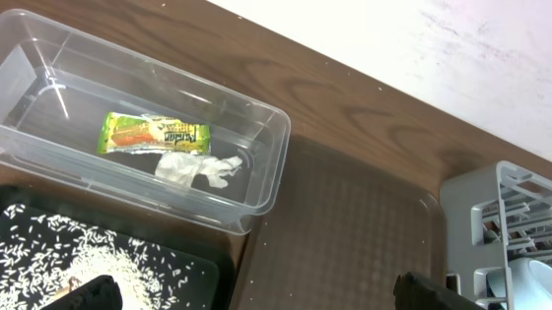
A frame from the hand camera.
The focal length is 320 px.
If you measured straight from the snack wrapper at column 136, row 134 to the black tray at column 2, row 196 with a ruler, what would you get? No need to be exact. -> 6 in
how long is the snack wrapper at column 136, row 134
No need to be exact. -> 5 in
How far away from the viewer does the black tray at column 2, row 196 sit? No need to be exact. -> 14 in
